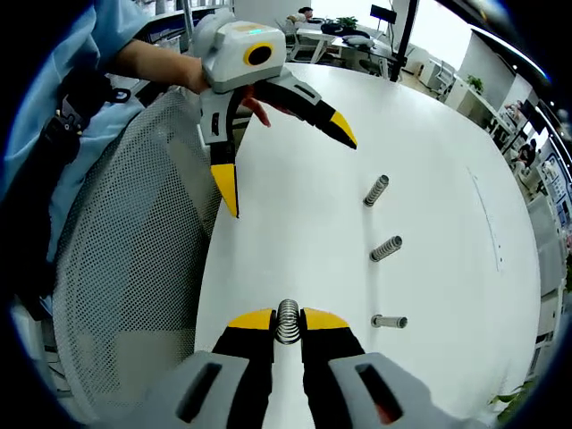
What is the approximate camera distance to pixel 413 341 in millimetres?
173

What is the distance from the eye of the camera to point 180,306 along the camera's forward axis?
8.11 inches

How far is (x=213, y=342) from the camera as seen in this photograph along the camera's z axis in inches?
6.85

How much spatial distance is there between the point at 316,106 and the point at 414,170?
0.24 metres

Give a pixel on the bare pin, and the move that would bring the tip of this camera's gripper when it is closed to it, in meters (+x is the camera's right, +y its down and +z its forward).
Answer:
[391, 323], offset (0.100, 0.042, 0.026)

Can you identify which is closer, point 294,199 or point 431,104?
point 294,199

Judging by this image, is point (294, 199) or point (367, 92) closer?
point (294, 199)

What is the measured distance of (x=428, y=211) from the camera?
0.847 ft

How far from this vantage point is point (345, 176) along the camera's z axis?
0.28 meters

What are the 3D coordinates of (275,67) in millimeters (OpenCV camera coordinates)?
(-14, -153, 140)

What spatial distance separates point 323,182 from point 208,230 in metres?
0.19

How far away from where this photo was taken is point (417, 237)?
0.24 m

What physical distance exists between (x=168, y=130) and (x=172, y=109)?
3.1 centimetres

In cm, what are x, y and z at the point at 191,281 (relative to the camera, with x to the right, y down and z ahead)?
(-13.8, 8.4, 23.2)

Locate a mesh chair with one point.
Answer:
(135, 269)

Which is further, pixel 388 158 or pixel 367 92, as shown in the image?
pixel 367 92

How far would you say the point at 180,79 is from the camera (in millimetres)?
152

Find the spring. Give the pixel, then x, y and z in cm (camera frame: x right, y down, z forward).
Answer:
(286, 323), at (-0.2, 6.2, 10.3)

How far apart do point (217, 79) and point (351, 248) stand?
0.24 metres

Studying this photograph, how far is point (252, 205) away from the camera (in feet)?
0.83
